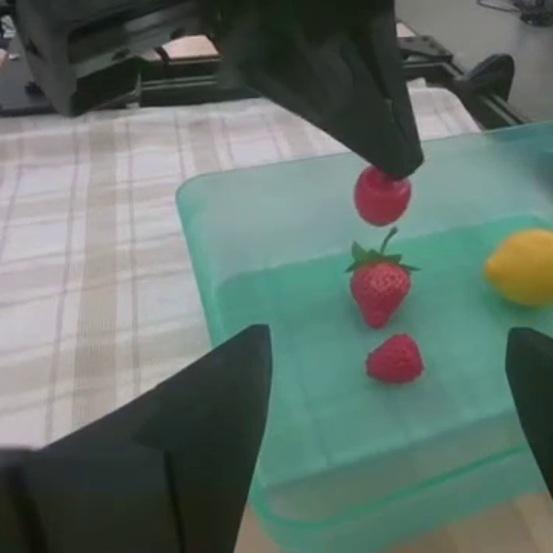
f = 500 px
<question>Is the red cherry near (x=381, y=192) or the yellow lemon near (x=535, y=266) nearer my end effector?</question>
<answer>the red cherry</answer>
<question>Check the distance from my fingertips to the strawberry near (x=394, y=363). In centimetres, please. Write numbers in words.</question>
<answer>thirteen centimetres</answer>
